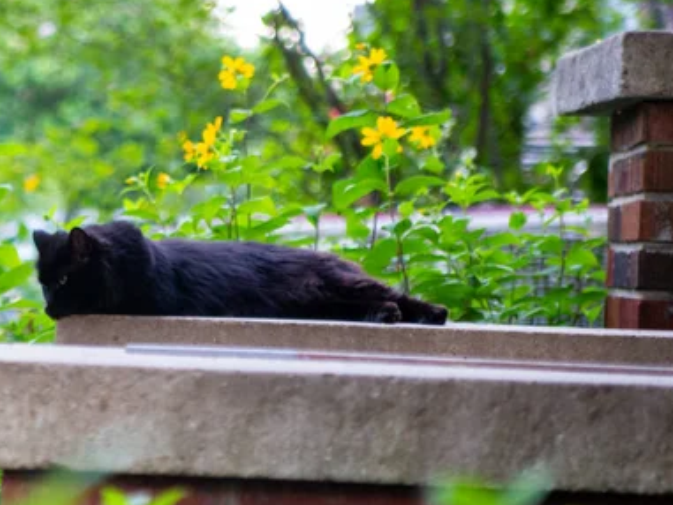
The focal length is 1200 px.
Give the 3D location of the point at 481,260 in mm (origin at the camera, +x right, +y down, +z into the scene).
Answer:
(434, 24, 3617)

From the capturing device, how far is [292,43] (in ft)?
23.1

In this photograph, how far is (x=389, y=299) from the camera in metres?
3.28

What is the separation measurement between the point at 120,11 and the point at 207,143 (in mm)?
7403

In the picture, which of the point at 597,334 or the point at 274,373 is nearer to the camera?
the point at 274,373

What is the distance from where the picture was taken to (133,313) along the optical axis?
125 inches

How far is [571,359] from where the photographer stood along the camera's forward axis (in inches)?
97.9

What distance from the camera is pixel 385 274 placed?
149 inches

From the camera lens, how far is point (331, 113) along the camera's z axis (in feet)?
21.6

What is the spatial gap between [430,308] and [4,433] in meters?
1.74

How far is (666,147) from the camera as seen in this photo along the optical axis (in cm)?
288

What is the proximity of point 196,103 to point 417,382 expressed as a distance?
7.45m

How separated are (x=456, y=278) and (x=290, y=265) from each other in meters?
0.55

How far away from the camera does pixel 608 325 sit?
10.6ft

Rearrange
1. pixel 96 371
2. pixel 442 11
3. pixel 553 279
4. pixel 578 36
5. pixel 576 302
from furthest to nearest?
pixel 578 36
pixel 442 11
pixel 553 279
pixel 576 302
pixel 96 371

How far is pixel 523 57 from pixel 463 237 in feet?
12.8

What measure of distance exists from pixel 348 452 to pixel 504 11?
263 inches

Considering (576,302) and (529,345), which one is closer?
(529,345)

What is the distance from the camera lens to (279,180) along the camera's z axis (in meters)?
4.18

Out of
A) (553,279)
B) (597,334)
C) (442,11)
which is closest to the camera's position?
(597,334)

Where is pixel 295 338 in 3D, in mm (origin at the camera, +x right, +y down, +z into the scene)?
(-86, 182, 2532)

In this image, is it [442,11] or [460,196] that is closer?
[460,196]

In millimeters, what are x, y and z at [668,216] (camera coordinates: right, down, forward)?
(793, -86, 2905)
